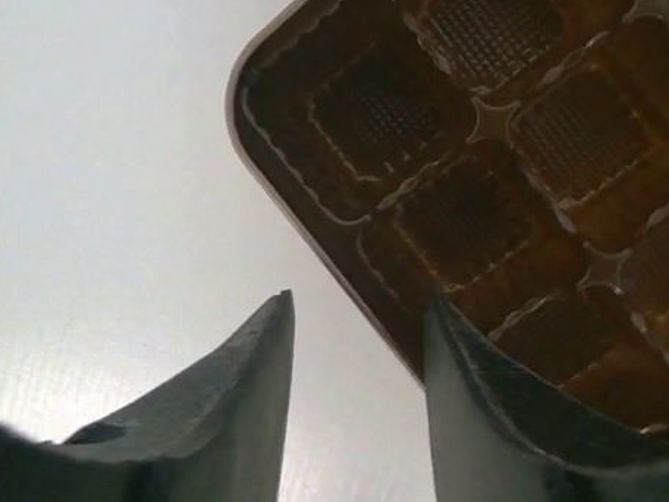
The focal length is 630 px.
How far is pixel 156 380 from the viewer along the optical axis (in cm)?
21.9

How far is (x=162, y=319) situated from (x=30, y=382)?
5.5 centimetres

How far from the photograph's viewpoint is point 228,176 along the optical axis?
0.664 ft

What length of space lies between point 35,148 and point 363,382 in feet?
0.432

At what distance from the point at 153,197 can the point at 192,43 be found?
0.165 feet

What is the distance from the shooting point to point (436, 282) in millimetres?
153

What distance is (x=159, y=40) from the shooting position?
0.198 metres

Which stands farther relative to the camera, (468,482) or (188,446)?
(468,482)

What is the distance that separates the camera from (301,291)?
20.6 cm

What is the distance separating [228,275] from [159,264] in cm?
2.4

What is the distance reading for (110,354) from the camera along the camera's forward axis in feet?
0.722

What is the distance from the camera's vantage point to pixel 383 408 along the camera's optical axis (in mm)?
209

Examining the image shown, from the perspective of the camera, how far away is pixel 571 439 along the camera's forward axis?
70 mm

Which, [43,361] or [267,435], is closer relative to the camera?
[267,435]

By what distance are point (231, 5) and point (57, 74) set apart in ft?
0.200

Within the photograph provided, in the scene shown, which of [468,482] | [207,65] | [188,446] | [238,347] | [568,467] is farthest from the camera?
[207,65]

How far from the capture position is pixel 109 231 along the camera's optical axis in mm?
212

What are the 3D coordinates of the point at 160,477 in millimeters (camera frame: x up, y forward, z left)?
(-18, 51, 14)

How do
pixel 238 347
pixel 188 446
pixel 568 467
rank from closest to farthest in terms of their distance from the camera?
pixel 568 467
pixel 188 446
pixel 238 347

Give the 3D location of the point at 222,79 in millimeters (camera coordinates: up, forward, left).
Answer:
(53, 197, 35)

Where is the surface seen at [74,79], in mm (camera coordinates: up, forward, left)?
(55, 204, 83)

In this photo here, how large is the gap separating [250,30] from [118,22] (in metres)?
0.042

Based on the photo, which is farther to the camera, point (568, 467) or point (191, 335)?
point (191, 335)
